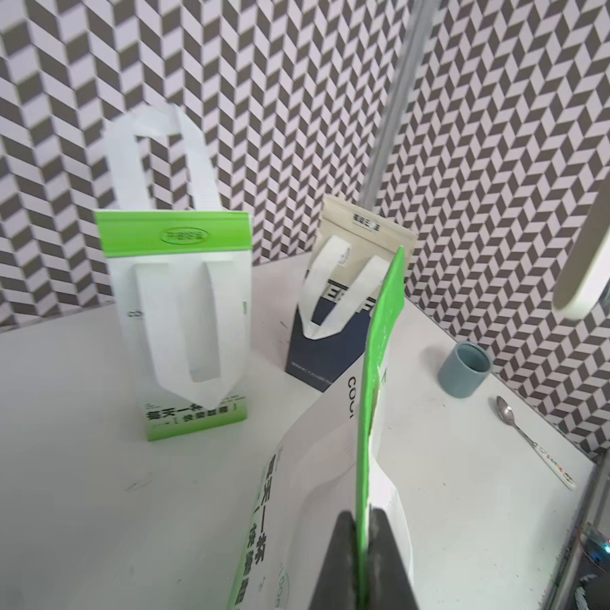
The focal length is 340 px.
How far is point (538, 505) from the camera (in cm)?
52.3
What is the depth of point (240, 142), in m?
0.558
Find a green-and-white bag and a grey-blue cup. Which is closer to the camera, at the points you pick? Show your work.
Green-and-white bag: pixel (177, 255), depth ≈ 30.4 cm
Grey-blue cup: pixel (465, 369), depth ≈ 57.6 cm
Comparison: 30.4 < 57.6
Answer: green-and-white bag
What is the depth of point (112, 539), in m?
0.348
